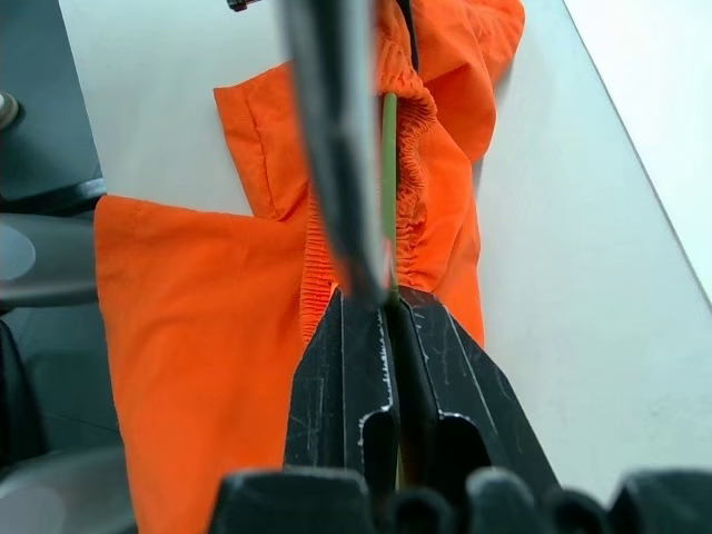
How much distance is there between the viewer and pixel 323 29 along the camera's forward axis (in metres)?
0.071

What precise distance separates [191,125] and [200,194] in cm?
5.2

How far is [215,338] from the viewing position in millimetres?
245

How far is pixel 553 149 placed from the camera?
29.7cm

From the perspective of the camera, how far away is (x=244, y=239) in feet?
0.855

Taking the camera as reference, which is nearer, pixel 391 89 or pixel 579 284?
pixel 391 89

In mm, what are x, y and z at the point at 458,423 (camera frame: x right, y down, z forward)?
(14, 21, 58)

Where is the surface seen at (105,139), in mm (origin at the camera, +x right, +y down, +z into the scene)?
(-160, -83, 284)

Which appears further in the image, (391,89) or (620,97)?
(620,97)

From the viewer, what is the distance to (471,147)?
0.768 ft

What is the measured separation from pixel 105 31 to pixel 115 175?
0.116 metres

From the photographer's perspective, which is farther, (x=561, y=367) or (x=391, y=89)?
(x=561, y=367)

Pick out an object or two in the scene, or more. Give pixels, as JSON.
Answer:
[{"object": "wire", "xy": [387, 155]}]

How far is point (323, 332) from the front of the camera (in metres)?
0.074

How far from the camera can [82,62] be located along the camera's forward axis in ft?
0.984

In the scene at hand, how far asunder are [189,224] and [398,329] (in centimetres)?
21.7

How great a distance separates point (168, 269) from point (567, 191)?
0.256 metres

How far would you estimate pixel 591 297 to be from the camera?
263 millimetres
